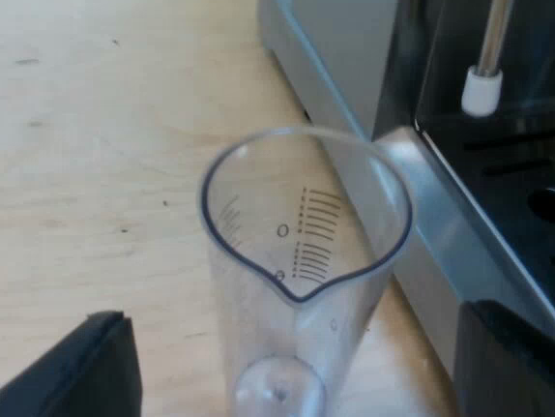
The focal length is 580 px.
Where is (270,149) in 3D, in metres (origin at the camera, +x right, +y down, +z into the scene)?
(-0.002, -0.016, 0.156)

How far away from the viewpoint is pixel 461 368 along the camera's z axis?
115 millimetres

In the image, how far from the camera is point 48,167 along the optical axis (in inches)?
11.87

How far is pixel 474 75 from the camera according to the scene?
0.215m

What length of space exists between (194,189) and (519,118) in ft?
0.513

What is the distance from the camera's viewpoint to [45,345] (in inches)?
9.27

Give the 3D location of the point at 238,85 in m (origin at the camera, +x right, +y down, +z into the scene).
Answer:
(-0.024, -0.075, 0.361)

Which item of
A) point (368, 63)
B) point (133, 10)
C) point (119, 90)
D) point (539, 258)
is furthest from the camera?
point (133, 10)

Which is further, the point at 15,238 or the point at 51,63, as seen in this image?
the point at 51,63

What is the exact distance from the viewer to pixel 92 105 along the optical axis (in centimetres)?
33.7

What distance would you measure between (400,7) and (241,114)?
14.2cm

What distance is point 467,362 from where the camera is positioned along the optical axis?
4.40 inches

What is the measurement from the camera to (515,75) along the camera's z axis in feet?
0.829

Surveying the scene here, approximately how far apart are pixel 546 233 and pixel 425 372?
0.072 m

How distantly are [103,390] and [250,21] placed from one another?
0.351 metres

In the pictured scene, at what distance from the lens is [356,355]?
9.41 inches

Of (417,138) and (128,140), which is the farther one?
(128,140)
